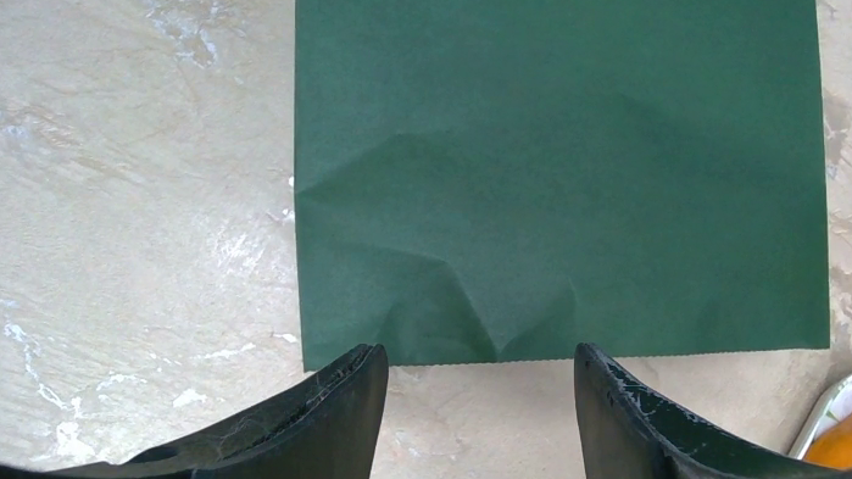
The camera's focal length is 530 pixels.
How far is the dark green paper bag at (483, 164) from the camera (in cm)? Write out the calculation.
True span: about 23.0 cm
Opposite edges: (295, 169), (822, 156)
Span in the image = sqrt((822 - 295)^2 + (169 - 156)^2) = 527 px
Distance = focal length * true span / span in the image = 530 * 23.0 / 527 = 23.1 cm
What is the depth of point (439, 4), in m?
0.204
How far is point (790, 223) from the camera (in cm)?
23.2
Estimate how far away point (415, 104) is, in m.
0.202
